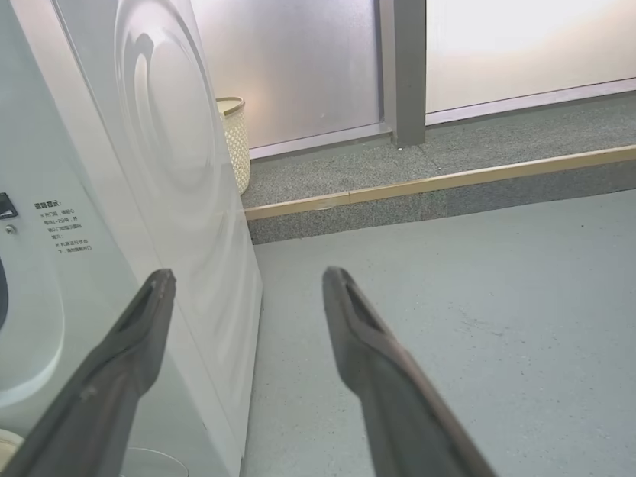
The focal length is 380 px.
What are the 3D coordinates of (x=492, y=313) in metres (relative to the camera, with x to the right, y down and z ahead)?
(0.338, 0.146, 0.811)

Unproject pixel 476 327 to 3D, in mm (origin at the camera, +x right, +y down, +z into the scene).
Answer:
(297, 169, 786)

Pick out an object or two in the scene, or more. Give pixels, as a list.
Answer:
- wicker bin (236, 143)

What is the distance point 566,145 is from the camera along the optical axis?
108.6 cm

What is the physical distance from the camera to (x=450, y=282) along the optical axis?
0.894 m

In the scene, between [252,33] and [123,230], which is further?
[252,33]

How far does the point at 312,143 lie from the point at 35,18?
1072mm

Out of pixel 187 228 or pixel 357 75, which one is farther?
pixel 357 75

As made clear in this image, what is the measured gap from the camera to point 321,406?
665 millimetres

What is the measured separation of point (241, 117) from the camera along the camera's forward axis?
0.996m

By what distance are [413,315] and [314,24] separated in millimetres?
862

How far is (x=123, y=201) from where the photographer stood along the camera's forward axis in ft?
1.013

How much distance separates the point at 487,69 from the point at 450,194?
0.457m

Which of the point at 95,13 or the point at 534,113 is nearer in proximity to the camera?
the point at 95,13

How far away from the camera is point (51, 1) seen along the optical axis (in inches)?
9.12

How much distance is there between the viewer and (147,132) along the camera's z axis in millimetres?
364

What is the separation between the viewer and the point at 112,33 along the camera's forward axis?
0.308 m

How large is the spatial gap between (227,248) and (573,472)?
584mm
